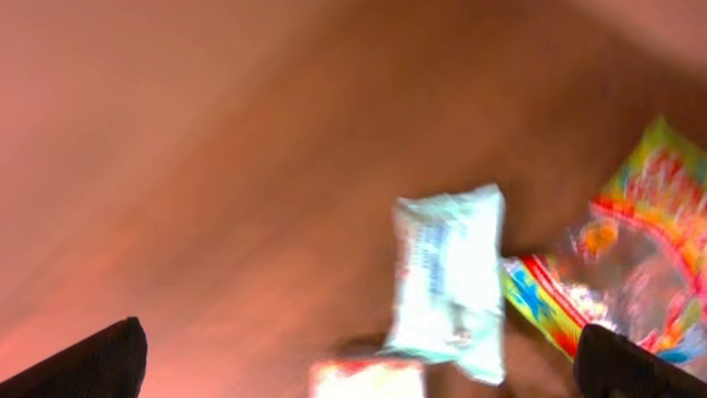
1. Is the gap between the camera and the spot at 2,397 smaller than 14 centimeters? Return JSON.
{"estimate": true}
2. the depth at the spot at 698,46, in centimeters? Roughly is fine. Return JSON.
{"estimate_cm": 32}
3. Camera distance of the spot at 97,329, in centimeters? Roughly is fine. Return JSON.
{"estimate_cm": 36}
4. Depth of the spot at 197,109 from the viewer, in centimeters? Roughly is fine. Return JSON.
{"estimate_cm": 40}
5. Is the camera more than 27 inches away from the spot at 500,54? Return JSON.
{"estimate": false}
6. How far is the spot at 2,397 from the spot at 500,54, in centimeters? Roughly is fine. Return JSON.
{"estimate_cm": 37}
